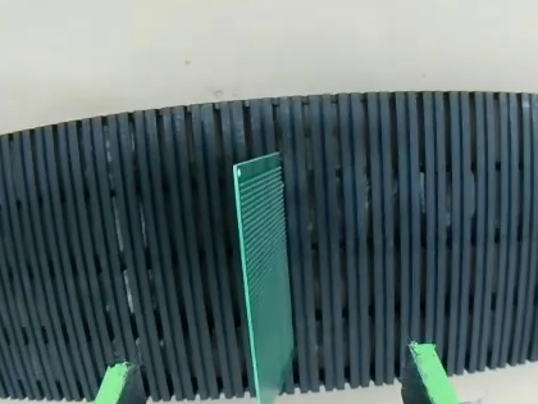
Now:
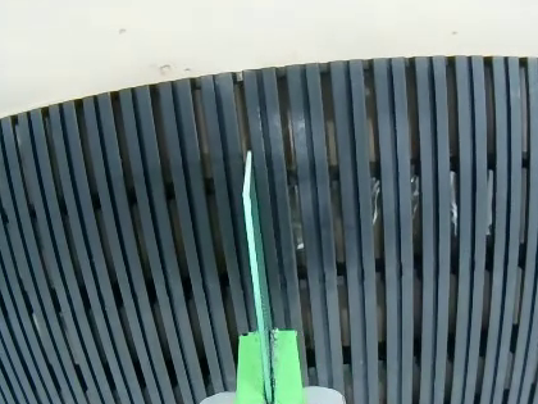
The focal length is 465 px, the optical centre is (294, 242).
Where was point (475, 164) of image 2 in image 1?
[437, 168]
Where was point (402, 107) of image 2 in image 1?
[386, 127]
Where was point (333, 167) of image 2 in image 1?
[338, 169]
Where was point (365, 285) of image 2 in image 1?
[359, 258]
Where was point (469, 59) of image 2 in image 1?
[433, 93]
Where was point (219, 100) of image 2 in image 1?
[262, 118]
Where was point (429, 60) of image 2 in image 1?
[405, 94]
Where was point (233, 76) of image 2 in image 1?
[271, 100]
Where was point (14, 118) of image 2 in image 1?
[104, 118]
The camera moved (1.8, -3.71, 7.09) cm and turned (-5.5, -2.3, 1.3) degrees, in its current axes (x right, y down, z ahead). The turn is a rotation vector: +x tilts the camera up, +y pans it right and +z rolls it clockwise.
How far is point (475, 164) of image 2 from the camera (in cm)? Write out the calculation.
Match in image 1: (437, 168)
Lens distortion: too large to triangulate
Estimated depth ≈ 17.2 cm
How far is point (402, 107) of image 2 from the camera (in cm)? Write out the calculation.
Match in image 1: (386, 127)
Lens distortion: too large to triangulate
Estimated depth ≈ 16.4 cm
